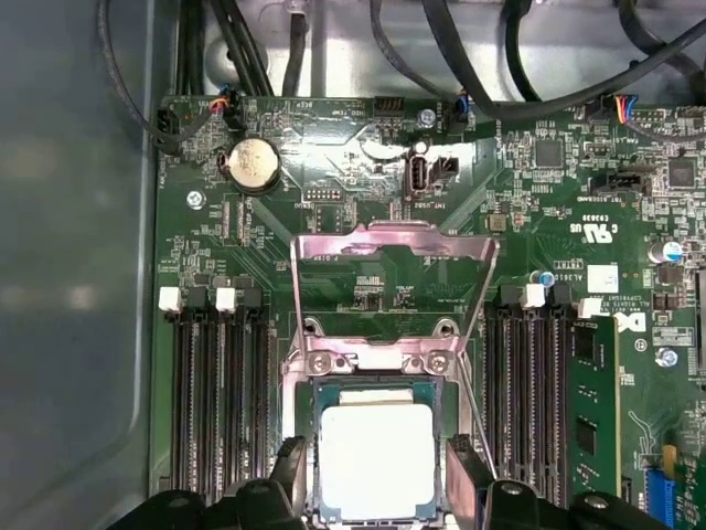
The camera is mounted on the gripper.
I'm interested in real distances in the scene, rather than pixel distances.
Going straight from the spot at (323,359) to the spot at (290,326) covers nineteen millimetres.
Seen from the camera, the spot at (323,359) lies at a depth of one hundred seventy-one millimetres.
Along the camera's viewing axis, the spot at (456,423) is one hundred seventy-six millimetres out.
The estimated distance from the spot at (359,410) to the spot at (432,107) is one hundred twenty-seven millimetres.
